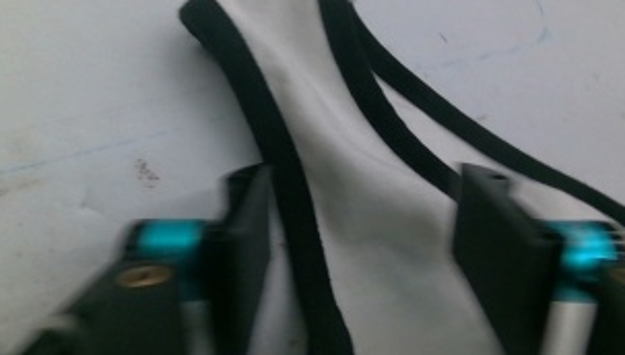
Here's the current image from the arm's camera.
Depth to the white strap at (372, 205), please.
Options: 3.0 inches | 4.4 inches | 2.1 inches
Answer: 4.4 inches
Need the farther of the spot at (489, 79) and the spot at (44, 83) from the camera.
Options: the spot at (489, 79) | the spot at (44, 83)
Answer: the spot at (489, 79)
The spot at (487, 265) is less than 5 inches from camera, true?
Options: No | Yes
Answer: Yes
